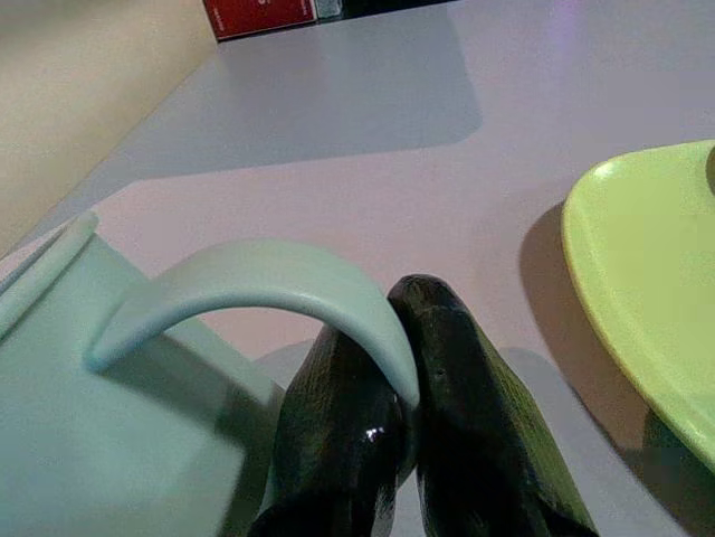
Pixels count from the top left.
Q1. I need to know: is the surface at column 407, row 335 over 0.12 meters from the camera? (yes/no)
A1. No

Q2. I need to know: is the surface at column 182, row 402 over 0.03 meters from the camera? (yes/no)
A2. Yes

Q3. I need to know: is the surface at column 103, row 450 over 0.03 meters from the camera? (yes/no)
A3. Yes

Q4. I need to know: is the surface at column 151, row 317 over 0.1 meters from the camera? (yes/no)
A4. No

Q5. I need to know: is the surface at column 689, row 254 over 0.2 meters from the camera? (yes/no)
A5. No

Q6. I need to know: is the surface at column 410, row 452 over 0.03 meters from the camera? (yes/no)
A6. Yes

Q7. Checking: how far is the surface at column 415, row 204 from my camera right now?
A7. It's roughly 0.217 meters from the lens.

